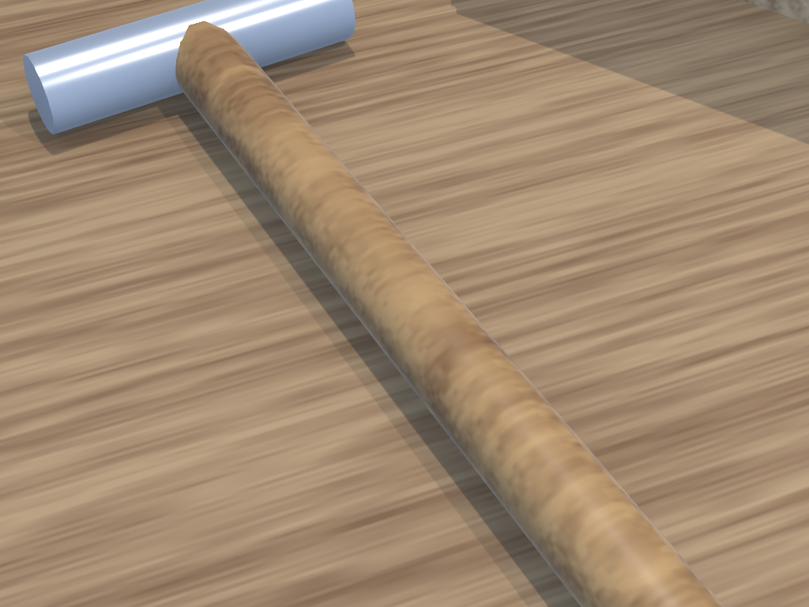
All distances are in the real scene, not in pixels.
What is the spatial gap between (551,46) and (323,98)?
0.086 m

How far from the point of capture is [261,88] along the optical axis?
16.69 inches

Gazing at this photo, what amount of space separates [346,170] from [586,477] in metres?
0.131

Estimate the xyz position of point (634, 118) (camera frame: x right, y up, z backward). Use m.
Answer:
(0.077, 0.062, -0.454)

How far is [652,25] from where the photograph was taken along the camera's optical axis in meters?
0.493

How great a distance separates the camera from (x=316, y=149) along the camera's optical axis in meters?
0.403

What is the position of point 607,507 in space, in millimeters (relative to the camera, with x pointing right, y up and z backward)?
(46, -47, -309)

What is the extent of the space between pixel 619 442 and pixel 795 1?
0.217 metres

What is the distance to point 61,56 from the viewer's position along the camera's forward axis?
435 millimetres

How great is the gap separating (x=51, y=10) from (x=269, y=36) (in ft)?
0.316

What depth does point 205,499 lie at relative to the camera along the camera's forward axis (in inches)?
13.50

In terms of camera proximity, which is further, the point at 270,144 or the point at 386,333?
the point at 270,144

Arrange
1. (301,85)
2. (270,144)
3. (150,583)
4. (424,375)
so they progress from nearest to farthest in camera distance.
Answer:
(150,583) < (424,375) < (270,144) < (301,85)

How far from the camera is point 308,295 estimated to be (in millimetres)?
395

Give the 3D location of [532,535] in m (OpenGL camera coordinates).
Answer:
(0.030, -0.054, -0.319)

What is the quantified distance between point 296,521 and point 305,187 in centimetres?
10.3

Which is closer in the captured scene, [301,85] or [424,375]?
[424,375]

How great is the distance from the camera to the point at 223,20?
45.3 centimetres

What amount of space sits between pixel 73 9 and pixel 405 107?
13.7cm

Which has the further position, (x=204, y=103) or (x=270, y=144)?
(x=204, y=103)

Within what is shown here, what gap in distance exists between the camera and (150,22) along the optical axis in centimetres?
44.8

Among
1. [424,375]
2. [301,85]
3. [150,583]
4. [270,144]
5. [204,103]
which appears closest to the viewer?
[150,583]

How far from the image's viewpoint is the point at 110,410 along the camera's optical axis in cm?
36.4
